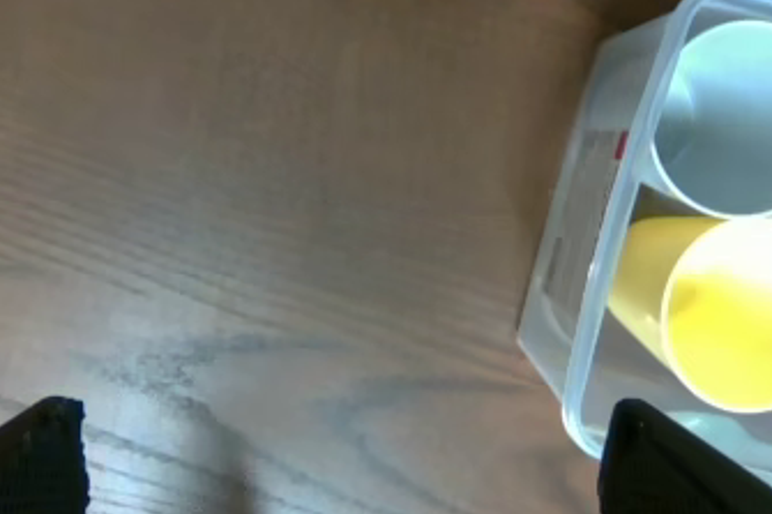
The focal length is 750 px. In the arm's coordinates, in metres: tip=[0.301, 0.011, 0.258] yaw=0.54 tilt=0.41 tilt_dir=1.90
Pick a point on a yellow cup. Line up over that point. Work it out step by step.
Yellow cup: at (729, 296)
Spot straight below the gripper: (279, 213)
Gap right in the picture ≈ 0.194 m
Gap up in the picture ≈ -0.029 m
Picture right, in the arm's axes = (cos(yaw), sin(yaw)) = (cos(0.54), sin(0.54)) = (0.858, 0.514)
Picture up, in the arm's axes = (-sin(yaw), cos(yaw)) = (-0.514, 0.858)
Move = gap right · picture right + gap up · picture up = 0.194 · (0.858, 0.514) + (-0.029) · (-0.514, 0.858) = (0.181, 0.075) m
New position = tip + move = (0.301, 0.011) + (0.181, 0.075) = (0.482, 0.086) m
Length of the move = √(0.181² + 0.075²) = 0.196 m
Lined up to begin with (within 0.02 m)? 0.196 ≥ 0.02, so no
